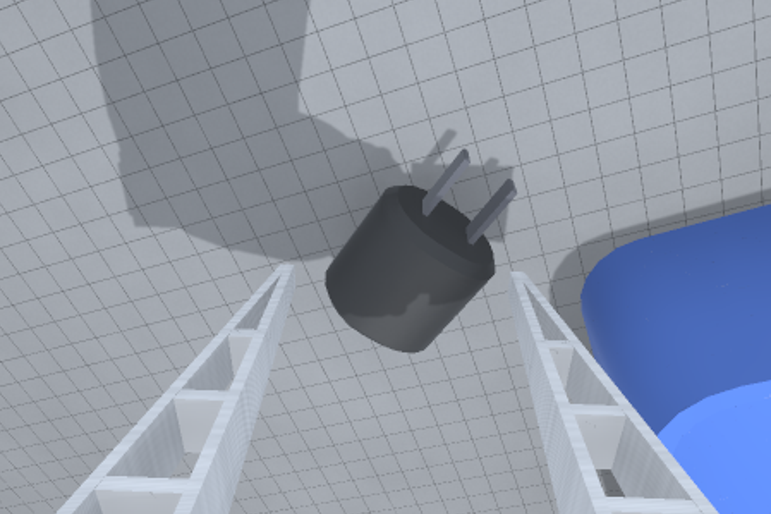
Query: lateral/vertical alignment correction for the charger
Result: right by 3 mm / up by 4 mm
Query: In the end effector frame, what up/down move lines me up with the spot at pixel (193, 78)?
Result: up by 37 mm
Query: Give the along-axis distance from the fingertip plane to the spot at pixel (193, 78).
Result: 27 mm
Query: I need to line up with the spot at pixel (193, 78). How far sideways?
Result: left by 50 mm
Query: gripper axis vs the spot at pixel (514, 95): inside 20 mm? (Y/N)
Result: N
